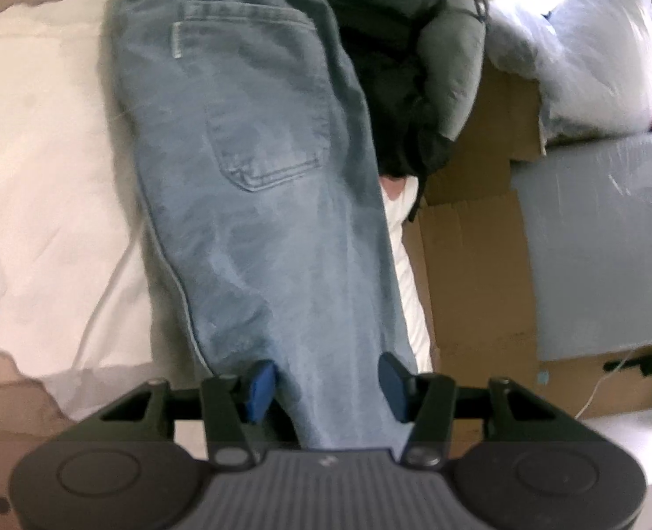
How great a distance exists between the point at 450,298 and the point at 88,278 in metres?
0.663

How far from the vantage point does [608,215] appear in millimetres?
499

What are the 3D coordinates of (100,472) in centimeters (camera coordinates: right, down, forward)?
(-4.5, 4.0, 4.3)

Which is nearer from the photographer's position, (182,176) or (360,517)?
(360,517)

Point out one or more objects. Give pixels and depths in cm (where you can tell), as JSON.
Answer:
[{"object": "white bedding", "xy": [44, 183]}, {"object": "blue jeans", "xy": [260, 202], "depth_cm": 23.1}]

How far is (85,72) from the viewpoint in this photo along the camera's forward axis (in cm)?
14.4

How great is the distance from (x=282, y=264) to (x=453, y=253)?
51.9 centimetres

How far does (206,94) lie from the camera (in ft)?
0.627

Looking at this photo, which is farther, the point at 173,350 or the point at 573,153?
the point at 573,153

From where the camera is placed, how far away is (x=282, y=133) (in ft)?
0.838

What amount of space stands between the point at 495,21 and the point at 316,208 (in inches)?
19.24

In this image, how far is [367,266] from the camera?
354mm

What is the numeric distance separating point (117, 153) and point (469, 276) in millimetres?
658

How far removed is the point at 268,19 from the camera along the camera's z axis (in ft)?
0.655

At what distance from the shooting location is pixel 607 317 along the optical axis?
20.21 inches

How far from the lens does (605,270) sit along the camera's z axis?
1.676 ft

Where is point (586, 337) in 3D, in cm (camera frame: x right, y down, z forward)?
(57.9, 15.5, 54.3)

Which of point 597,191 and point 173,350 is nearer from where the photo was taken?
point 173,350
